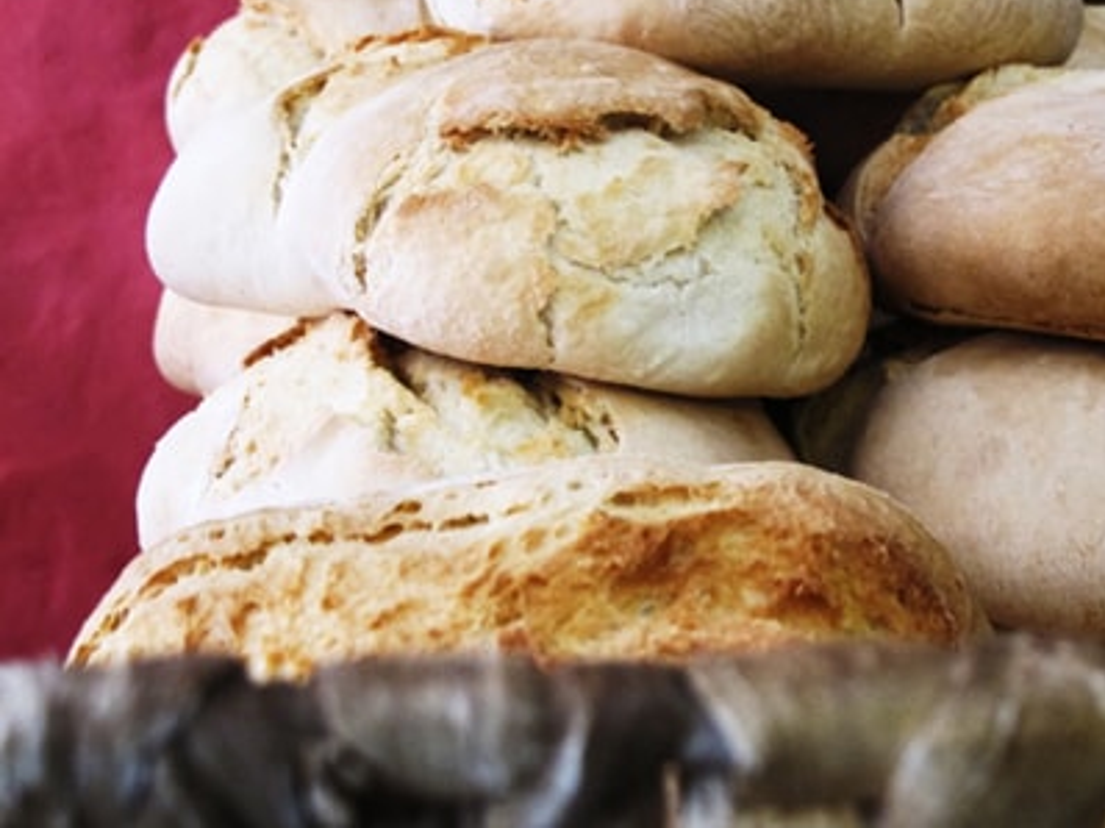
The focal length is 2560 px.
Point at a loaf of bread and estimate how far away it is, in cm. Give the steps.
Position in the image: (545, 573)
Edge pixels: (104, 598), (945, 557)
Size in pixels = √((945 − 104)² + (598 − 557)²) = 842 px
Actual size ≈ 26.5 cm
Depth = focal length × actual size ÷ size in pixels = 2560 × 26.5 ÷ 842 = 80.6 cm
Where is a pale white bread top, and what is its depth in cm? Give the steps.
Position in the image: (403, 426)
Edge pixels: (154, 448), (759, 409)
Size in pixels = √((759 − 154)² + (448 − 409)²) = 606 px
Actual size ≈ 23.5 cm
Depth = focal length × actual size ÷ size in pixels = 2560 × 23.5 ÷ 606 = 99.3 cm
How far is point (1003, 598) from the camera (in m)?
1.014
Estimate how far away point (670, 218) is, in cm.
98.0
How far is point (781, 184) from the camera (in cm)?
102.6
